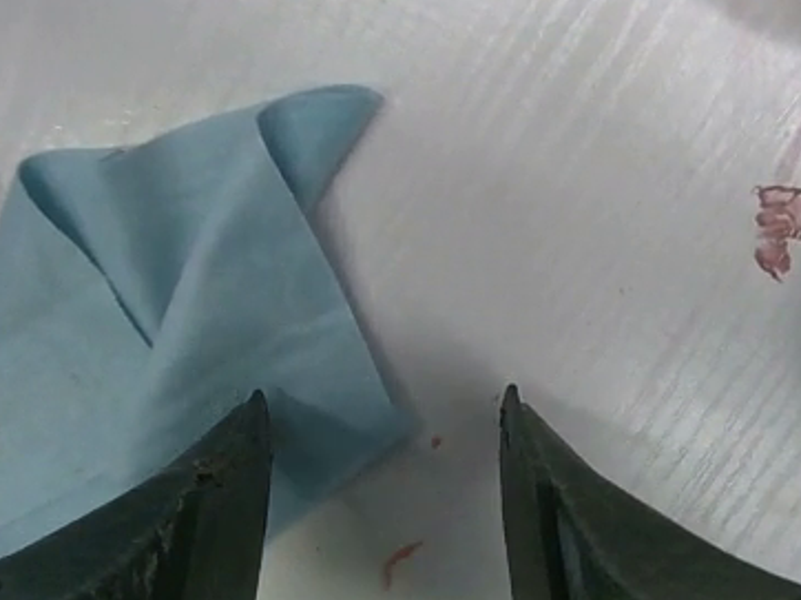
<question>gripper has to go right for the light-blue cloth at 155,280? (Y/N)</question>
<answer>N</answer>
<question>Along the approach vector, what's the offset from the TCP to the light-blue cloth at 155,280, in centimetres? Leave out the unit.</question>
<answer>1.9</answer>
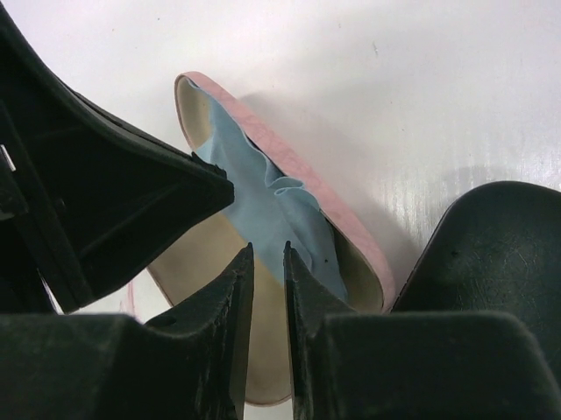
<question>Along the approach vector, what's the offset from the TCP to the light-blue cloth at 273,212, in centimetres? Leave out the unit.</question>
<answer>2.6</answer>
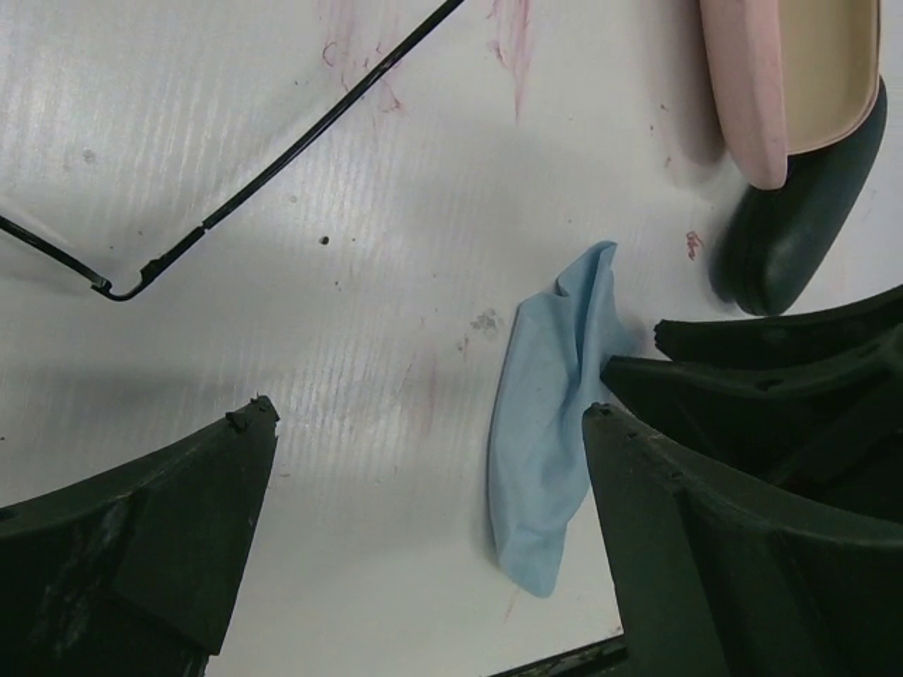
<question>Along the approach vector, what's the offset from the TCP to the light-blue cloth at 566,334, in centimetres? Leave out the unit.</question>
<answer>7.7</answer>
